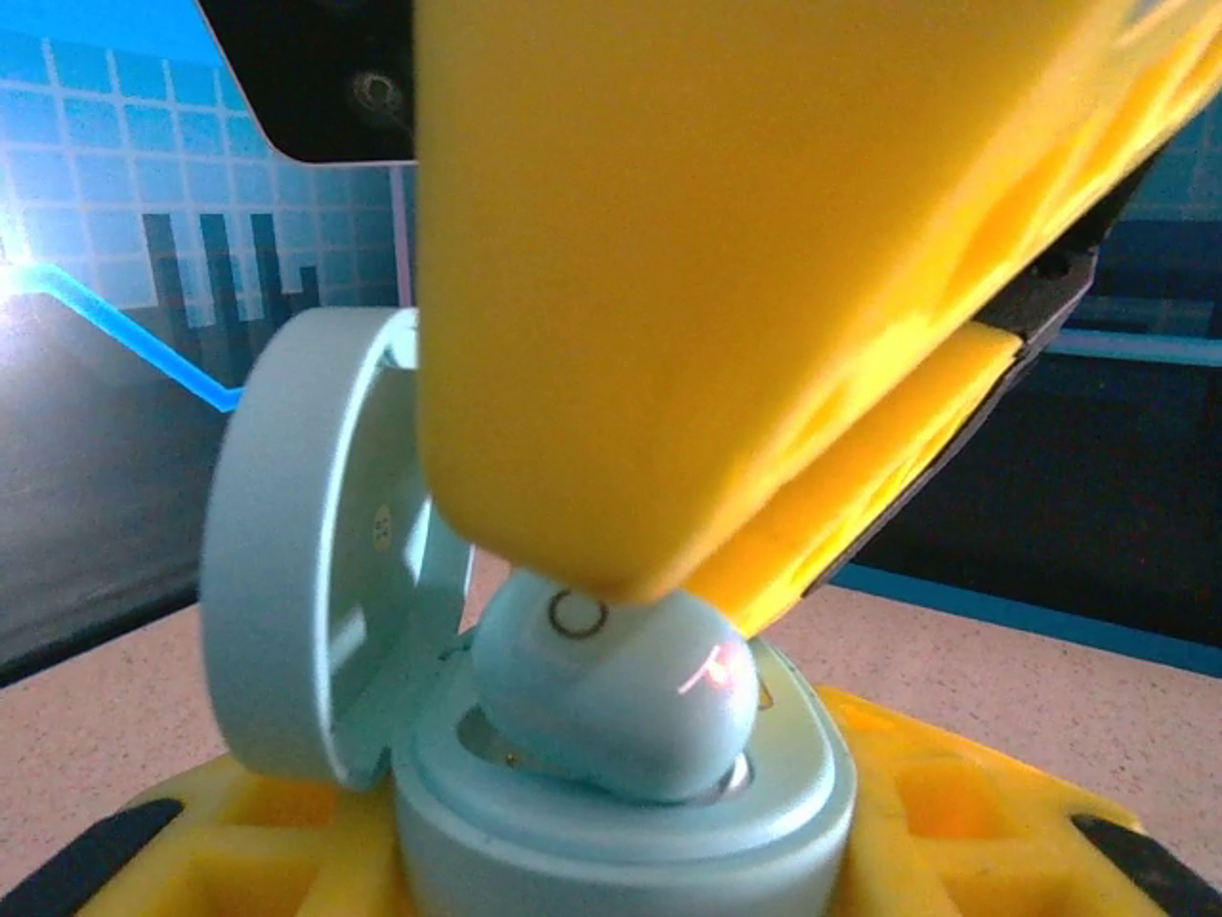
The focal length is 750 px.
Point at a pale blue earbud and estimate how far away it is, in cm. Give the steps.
Pixel: (611, 698)
Edges: (472, 673), (756, 710)
Span in the image = √((756 - 472)² + (710 - 673)²) = 286 px
Real span ≈ 2.0 cm
Distance = focal length · real span / span in the image = 750 · 2.0 / 286 = 5.2 cm
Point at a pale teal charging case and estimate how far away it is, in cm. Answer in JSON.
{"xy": [632, 822], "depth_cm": 5.0}
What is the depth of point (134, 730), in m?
0.44
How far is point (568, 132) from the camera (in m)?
0.03
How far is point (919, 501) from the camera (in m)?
0.63
